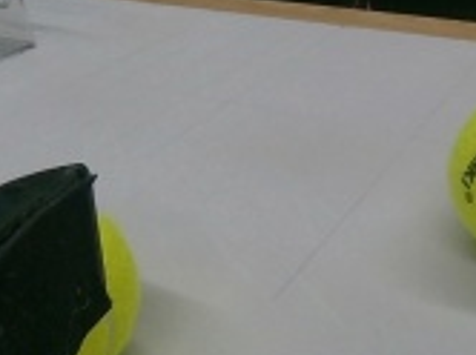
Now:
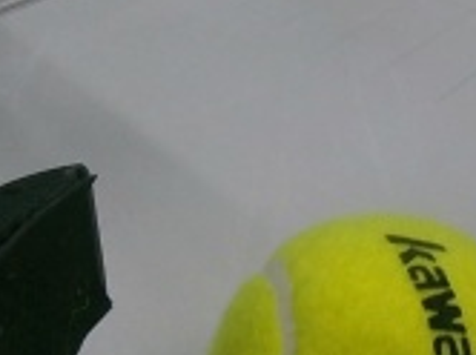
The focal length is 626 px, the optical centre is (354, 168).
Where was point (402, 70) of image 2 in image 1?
[126, 141]
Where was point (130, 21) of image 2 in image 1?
out of view
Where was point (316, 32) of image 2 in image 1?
[63, 127]
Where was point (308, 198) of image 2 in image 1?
hidden
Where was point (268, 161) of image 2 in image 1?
hidden
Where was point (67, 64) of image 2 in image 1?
out of view
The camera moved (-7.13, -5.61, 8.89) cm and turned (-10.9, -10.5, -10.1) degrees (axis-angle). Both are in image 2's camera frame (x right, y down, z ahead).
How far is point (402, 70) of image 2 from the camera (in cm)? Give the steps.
In image 1: (126, 141)
Lens distortion: small
Corrected for the turn = (126, 141) rotated by (10.9, 10.5, 10.1) degrees = (262, -6)
Parallax in x = 262 - 402 = -140 px
Pixels from centre = 262 - 354 = -92 px
Depth = (focal length * move right - pixels from centre * move ahead) / parallax = (626 * (-7.13) - (-92) * 8.89) / (-140) = (-4463.38 - (-817.88)) / (-140) = -3645.5 / (-140) = 26.0 cm
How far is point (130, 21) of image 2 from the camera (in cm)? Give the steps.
In image 1: out of view, so can't triangulate
Depth ≈ 29.1 cm
